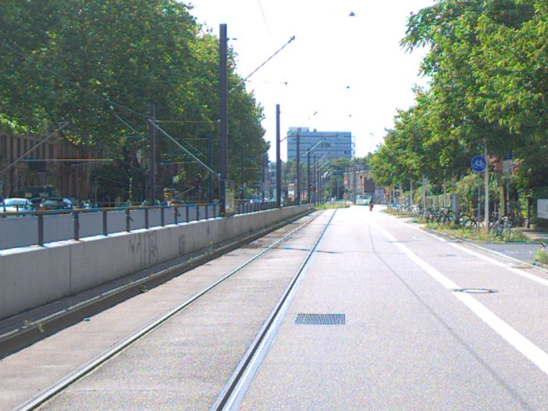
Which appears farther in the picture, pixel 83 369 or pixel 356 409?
pixel 83 369

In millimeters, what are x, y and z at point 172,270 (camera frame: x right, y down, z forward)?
(-1999, 1211, 21920)

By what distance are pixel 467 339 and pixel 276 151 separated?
191 ft

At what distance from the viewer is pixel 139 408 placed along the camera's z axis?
815 centimetres

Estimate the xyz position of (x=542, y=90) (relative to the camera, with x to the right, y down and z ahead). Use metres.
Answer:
(6.13, -2.52, 24.65)

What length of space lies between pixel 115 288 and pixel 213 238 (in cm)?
1577

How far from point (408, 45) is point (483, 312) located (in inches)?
1518

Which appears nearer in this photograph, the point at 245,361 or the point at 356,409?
the point at 356,409

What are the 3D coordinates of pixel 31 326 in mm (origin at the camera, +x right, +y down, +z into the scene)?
(-2655, 1267, 12351)

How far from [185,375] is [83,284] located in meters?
7.35

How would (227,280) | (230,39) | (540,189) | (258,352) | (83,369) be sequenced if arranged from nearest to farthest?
(83,369)
(258,352)
(227,280)
(230,39)
(540,189)

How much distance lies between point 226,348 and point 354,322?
116 inches

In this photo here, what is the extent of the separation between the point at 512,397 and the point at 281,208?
6101 centimetres

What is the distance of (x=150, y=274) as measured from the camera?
20817 millimetres

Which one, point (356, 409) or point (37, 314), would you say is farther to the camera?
point (37, 314)

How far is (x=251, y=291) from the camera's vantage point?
1823 cm

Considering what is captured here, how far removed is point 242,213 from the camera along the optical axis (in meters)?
44.9

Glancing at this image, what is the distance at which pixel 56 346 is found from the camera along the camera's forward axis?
11.8 m

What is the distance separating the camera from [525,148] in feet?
139

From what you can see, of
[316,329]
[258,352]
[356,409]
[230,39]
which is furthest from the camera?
[230,39]

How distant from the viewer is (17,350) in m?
11.4

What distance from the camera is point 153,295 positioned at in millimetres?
17655

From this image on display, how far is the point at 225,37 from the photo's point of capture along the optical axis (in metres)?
38.0
